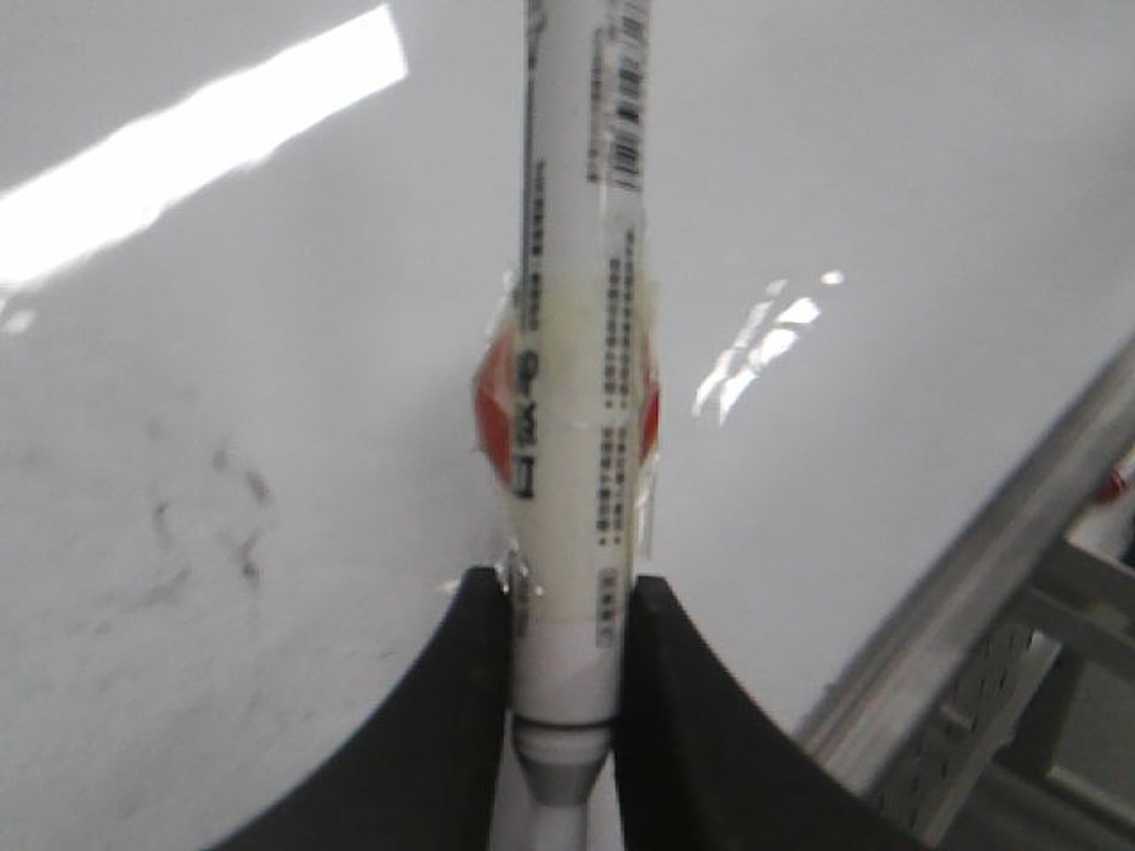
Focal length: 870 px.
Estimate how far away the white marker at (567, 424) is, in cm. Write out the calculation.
Physical span ≈ 1.5 cm
Endpoints: (513, 422), (641, 427)
Span in the image = √((641 - 513)² + (427 - 422)²) = 128 px
Depth = focal length · physical span / span in the image = 870 · 1.5 / 128 = 10.2 cm
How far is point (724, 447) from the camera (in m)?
0.187
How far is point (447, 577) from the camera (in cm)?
15.8
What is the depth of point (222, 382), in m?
0.152
